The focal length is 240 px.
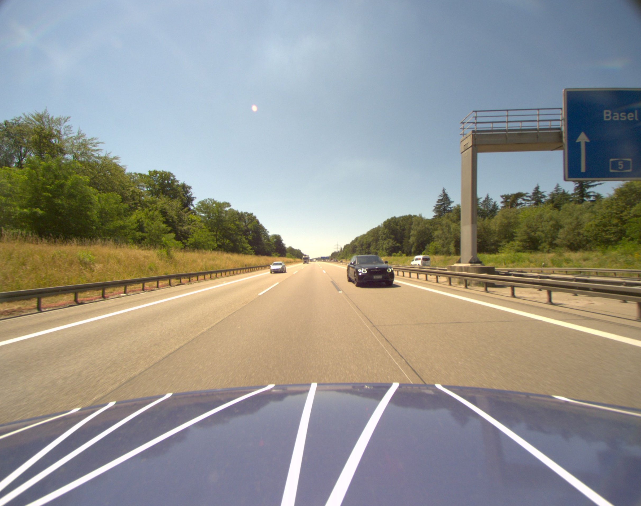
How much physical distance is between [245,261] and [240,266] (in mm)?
3198

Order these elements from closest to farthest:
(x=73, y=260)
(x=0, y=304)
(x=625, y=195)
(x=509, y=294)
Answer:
(x=0, y=304)
(x=509, y=294)
(x=73, y=260)
(x=625, y=195)

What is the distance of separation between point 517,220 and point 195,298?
81.5 m

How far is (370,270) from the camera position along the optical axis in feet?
53.0

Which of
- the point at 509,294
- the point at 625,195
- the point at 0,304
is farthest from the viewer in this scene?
the point at 625,195

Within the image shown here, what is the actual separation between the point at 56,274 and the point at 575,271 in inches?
1619

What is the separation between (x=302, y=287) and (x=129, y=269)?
12302 millimetres

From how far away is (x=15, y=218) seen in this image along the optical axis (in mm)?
16982

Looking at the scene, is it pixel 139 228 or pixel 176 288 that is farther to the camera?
pixel 139 228

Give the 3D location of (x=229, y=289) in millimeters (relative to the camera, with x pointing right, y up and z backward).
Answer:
(-5704, -2251, -14670)

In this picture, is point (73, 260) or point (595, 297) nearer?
point (595, 297)

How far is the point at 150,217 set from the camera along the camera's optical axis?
37533 mm

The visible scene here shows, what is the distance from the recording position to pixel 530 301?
8.56 metres

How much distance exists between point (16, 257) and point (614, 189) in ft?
190

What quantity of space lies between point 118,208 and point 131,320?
2777 cm

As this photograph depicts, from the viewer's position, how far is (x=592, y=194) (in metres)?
76.1

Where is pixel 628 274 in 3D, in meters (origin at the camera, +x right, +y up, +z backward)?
(26.11, -1.88, -21.19)

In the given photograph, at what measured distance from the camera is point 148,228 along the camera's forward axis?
108 feet

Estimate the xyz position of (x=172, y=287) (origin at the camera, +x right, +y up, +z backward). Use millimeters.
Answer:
(-10353, -2415, -16461)

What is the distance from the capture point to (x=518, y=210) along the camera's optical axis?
7813 centimetres

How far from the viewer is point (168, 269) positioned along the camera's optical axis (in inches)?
774

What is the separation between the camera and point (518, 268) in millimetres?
31607

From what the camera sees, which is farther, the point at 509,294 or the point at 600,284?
the point at 509,294
